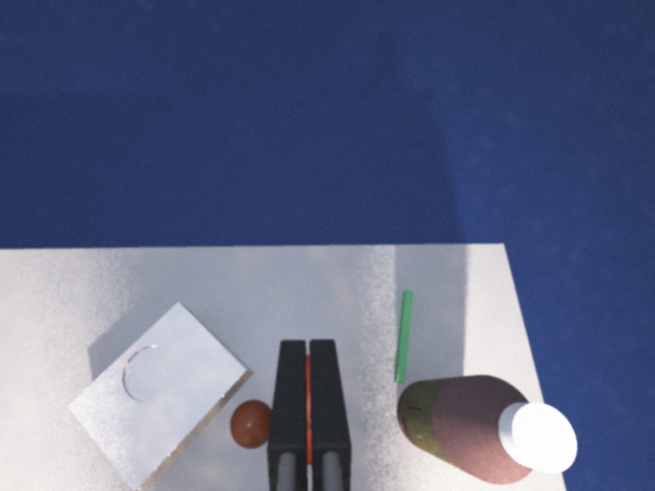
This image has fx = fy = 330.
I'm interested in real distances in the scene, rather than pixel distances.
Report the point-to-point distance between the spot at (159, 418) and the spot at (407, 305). 10 in
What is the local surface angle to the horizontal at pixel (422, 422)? 90 deg
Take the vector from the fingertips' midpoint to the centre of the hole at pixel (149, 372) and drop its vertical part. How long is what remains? 6 in
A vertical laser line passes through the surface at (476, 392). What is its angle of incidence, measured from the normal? 62 deg
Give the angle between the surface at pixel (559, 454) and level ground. 0 deg
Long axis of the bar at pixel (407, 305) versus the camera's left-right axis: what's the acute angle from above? 80 deg
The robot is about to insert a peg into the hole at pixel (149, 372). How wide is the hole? 2 in
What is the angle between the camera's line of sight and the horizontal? 66 deg
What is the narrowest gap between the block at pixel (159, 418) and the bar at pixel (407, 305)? 5 in
